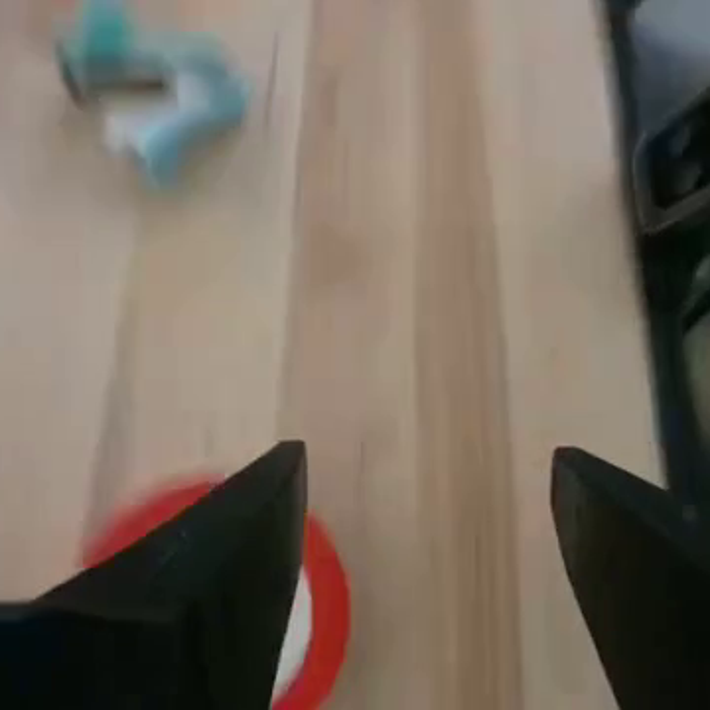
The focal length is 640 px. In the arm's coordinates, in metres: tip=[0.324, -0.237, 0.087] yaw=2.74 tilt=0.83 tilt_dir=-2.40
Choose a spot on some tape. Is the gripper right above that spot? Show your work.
Tape: pixel (318, 604)
Spot straight below the gripper: (291, 532)
Offset right in the picture: about 0.001 m
Offset up in the picture: about -0.019 m
Picture right, in the arm's axes = (cos(yaw), sin(yaw)) = (cos(2.74), sin(2.74)) = (-0.920, 0.391)
Picture up, in the arm's axes = (-sin(yaw), cos(yaw)) = (-0.391, -0.920)
Move = offset right * picture right + offset up * picture up = 0.001 * (-0.920, 0.391) + (-0.019) * (-0.391, -0.920) = (0.007, 0.018) m
Target = tip + move = (0.324, -0.237) + (0.007, 0.018) = (0.331, -0.219) m
Length of the move = sqrt(0.007^2 + 0.018^2) = 0.019 m
Lined up (within 0.02 m)? 0.019 < 0.02, so yes
